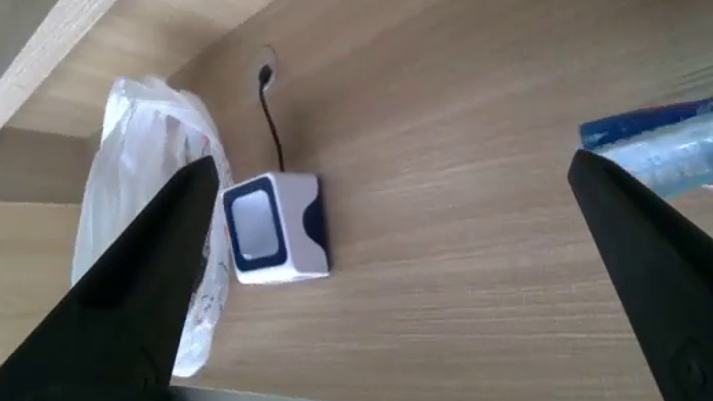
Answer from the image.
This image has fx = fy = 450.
> How far off is point 397,302 from whoever took this picture?
around 42.0 cm
> How far off is point 368,368 from whoever took this picture?
around 43.7 cm
> How far off is point 467,209 from whoever took this picture?
around 38.4 cm
> How far off is point 382,375 from whoever took this picture?
around 42.6 cm
> How far off is point 129,21 from whoever took this picture?
around 56.4 cm
